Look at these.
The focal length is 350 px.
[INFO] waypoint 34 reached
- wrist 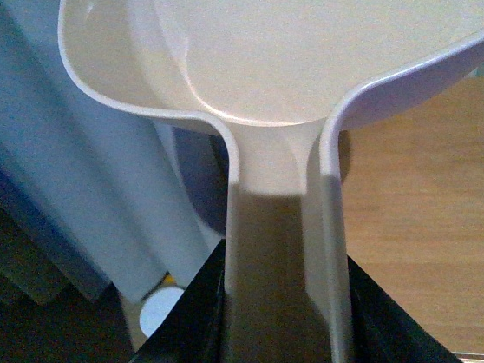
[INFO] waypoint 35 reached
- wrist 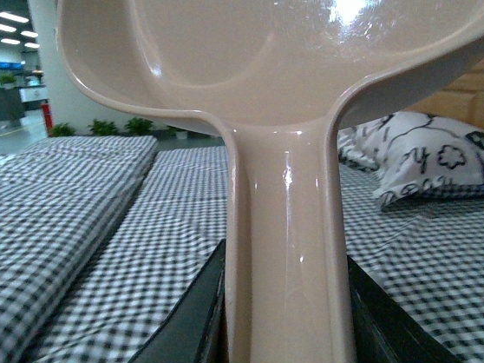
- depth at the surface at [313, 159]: 94 mm
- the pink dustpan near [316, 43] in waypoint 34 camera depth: 172 mm
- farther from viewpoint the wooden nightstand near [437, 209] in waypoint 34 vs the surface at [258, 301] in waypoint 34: the wooden nightstand near [437, 209] in waypoint 34
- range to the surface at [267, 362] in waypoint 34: 80 mm
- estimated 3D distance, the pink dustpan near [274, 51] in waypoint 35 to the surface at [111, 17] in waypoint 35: 94 mm
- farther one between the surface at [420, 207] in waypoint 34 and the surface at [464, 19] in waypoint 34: the surface at [420, 207] in waypoint 34
